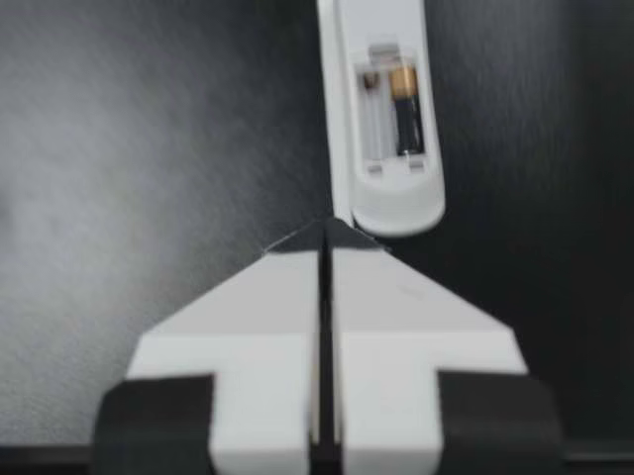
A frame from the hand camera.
camera depth of point (589, 84) ... 33 cm.
lens-to-point (343, 117) distance ... 33 cm.
remote (x, y) ... (395, 203)
the battery distance from lens ... 31 cm.
